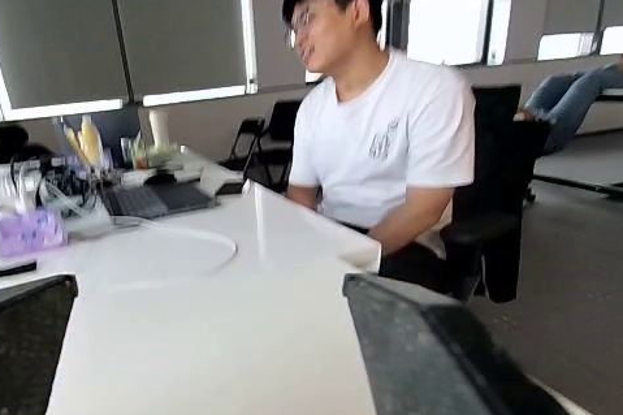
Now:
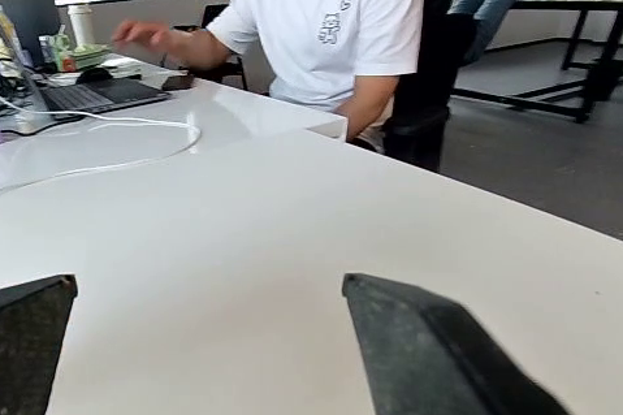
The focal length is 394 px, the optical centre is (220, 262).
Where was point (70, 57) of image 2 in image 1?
[144, 158]
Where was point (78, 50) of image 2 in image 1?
[152, 150]
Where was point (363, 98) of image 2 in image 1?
[416, 207]
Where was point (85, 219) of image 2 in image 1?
[110, 347]
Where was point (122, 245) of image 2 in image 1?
[133, 385]
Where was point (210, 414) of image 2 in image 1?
out of view
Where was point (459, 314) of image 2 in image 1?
on the gripper
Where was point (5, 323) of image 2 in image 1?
on the gripper
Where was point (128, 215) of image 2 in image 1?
[148, 346]
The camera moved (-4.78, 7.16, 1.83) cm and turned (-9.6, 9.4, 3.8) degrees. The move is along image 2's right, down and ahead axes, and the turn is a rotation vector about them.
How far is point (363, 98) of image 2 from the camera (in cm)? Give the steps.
Same point in image 1: (416, 207)
Lens distortion: small
Corrected for the turn = (416, 207) rotated by (9.6, -9.4, -3.8) degrees = (341, 133)
Disparity in y = 133 − 98 = 35 px
Pixels from centre = 133 − 262 = -129 px
Depth = (focal length × move down − pixels from centre × move ahead) ÷ disparity = (394 × 7.16 − (-129) × 1.83) ÷ 35 = (2821.04 − (-236.07)) ÷ 35 = 3057.11 ÷ 35 = 87.3 cm
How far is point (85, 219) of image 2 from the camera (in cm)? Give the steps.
Same point in image 1: (110, 347)
Lens distortion: small
Corrected for the turn = (110, 347) rotated by (9.6, -9.4, -3.8) degrees = (44, 292)
Disparity in y = 292 − 219 = 73 px
Pixels from centre = 292 − 262 = 30 px
Depth = (focal length × move down − pixels from centre × move ahead) ÷ disparity = (394 × 7.16 − 30 × 1.83) ÷ 73 = (2821.04 − 54.9) ÷ 73 = 2766.14 ÷ 73 = 37.9 cm
